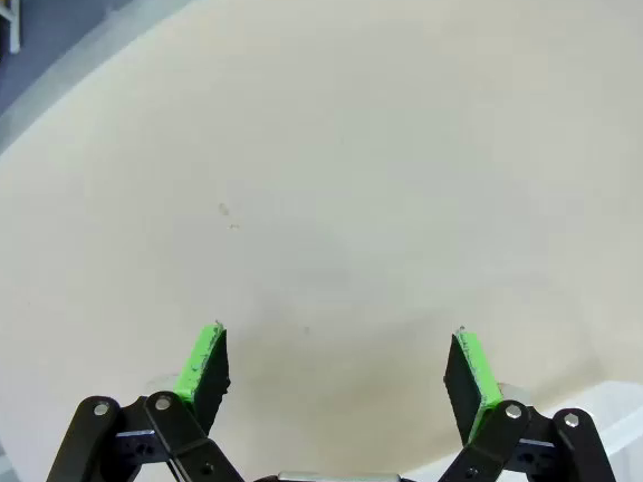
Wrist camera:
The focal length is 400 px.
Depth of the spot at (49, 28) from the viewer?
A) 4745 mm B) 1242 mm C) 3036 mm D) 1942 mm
B
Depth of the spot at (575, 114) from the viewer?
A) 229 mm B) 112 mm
A
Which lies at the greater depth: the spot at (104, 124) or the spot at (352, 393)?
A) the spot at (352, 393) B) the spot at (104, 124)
B
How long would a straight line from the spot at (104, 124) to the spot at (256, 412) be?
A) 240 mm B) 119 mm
A
